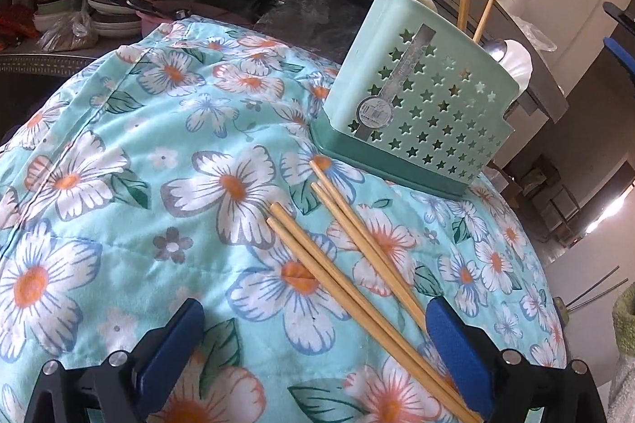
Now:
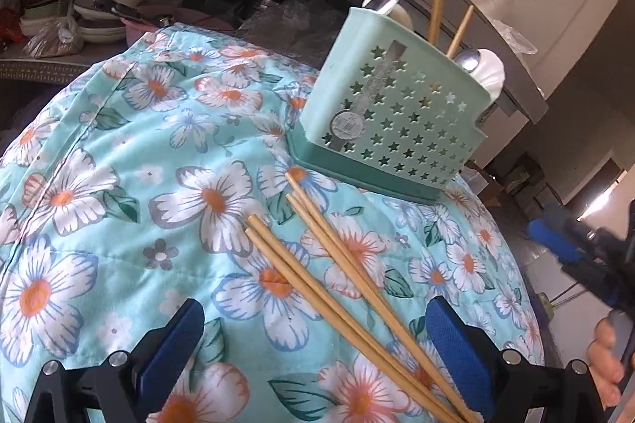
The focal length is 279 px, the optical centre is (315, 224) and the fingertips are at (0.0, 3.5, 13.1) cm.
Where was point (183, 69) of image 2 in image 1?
[201, 56]
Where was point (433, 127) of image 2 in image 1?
[463, 118]
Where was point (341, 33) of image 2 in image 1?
[366, 19]
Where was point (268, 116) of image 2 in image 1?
[290, 105]
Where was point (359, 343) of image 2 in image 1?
[390, 344]
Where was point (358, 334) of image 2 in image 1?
[388, 334]
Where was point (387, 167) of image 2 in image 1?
[415, 158]
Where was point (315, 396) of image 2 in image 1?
[341, 404]
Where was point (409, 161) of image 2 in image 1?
[438, 153]
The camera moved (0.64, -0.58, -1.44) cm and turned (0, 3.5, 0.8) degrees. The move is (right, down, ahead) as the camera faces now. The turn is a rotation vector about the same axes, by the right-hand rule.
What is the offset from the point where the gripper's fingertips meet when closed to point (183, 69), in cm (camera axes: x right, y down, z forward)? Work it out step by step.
Match in image 1: (201, 56)
Lens distortion: too large to triangulate
Depth: about 22.3 cm
Right of the camera: about -13.1 cm
Down from the camera: about -15.4 cm
From the fingertips = (right, down, depth) - fingertips = (-13.1, -15.4, 22.3) - (0.0, 3.5, 13.1) = (-13.1, -18.9, 9.2) cm
Between the fingers? no
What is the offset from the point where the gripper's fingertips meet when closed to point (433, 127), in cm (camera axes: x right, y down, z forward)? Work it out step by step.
Match in image 1: (463, 118)
Lens distortion: too large to triangulate
Depth: about 22.0 cm
Right of the camera: about 10.4 cm
Down from the camera: about -8.6 cm
From the fingertips = (right, down, depth) - fingertips = (10.4, -8.6, 22.0) - (0.0, 3.5, 13.1) = (10.4, -12.1, 8.9) cm
Between the fingers? no
